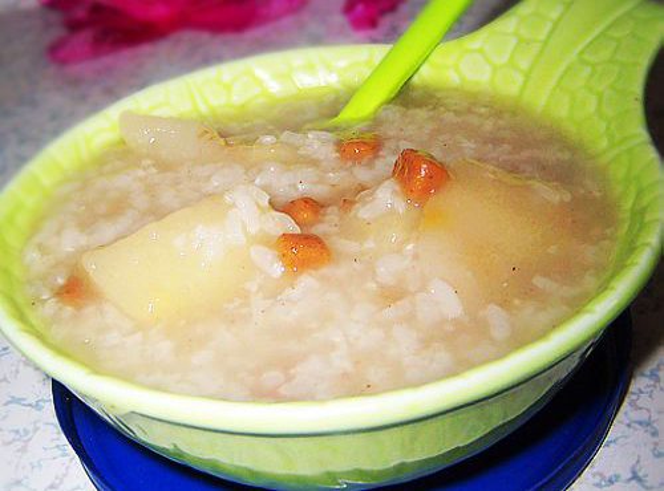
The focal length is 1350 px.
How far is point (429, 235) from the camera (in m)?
0.251
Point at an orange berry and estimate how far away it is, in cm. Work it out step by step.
Pixel: (418, 175)
Endpoints: (401, 151), (433, 194)
Apparent size = √((433 − 401)² + (194 − 151)²) = 54 px
True size ≈ 1.0 cm
Distance = focal length × true size ÷ apparent size = 1350 × 1.0 ÷ 54 = 25.0 cm
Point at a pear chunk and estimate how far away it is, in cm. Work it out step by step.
Pixel: (187, 255)
Endpoints: (102, 295), (286, 215)
Apparent size = √((286 − 102)² + (295 − 215)²) = 201 px
True size ≈ 3.7 cm
Distance = focal length × true size ÷ apparent size = 1350 × 3.7 ÷ 201 = 24.9 cm
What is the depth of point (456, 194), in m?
0.257
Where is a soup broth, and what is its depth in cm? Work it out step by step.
Pixel: (319, 252)
Endpoints: (32, 280), (614, 220)
Apparent size = √((614 − 32)² + (280 − 220)²) = 585 px
True size ≈ 10.9 cm
Distance = focal length × true size ÷ apparent size = 1350 × 10.9 ÷ 585 = 25.2 cm
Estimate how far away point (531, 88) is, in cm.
30.7
